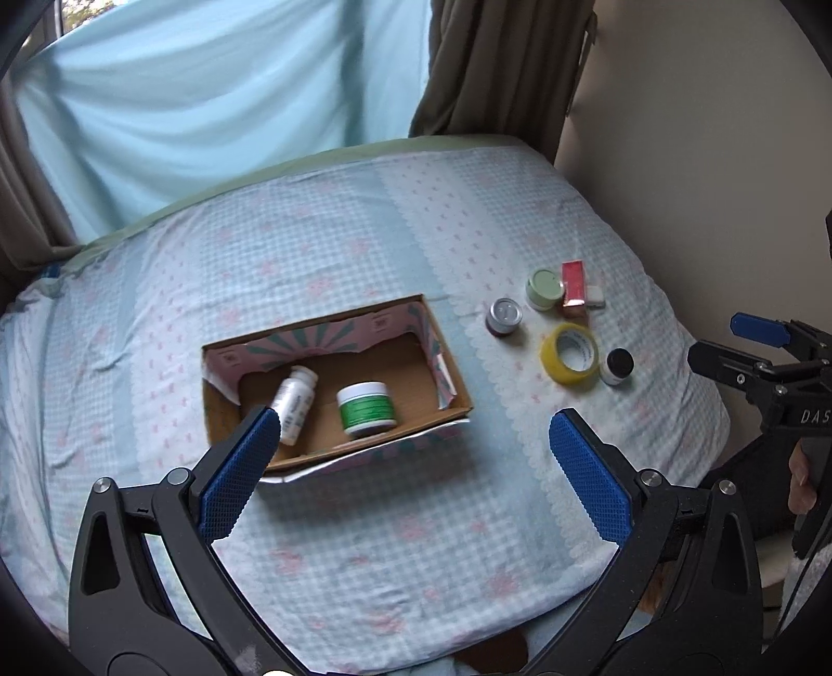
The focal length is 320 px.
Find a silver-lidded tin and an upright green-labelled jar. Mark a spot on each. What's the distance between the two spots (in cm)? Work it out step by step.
Silver-lidded tin: pixel (505, 316), depth ≈ 49.2 cm
Upright green-labelled jar: pixel (365, 408), depth ≈ 37.5 cm
Offset in the image plane ≈ 23.1 cm
Depth offset = 49.2 − 37.5 = 11.7 cm
Distance = √(offset in the image plane² + depth offset²) = √(23.1² + 11.7²) = 25.9 cm
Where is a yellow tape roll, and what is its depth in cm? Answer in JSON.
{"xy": [549, 354], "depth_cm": 47.5}
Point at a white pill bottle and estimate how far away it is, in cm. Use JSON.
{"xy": [297, 403], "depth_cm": 38.8}
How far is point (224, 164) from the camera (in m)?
0.79
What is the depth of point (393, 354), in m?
0.48
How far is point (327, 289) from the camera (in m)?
0.53
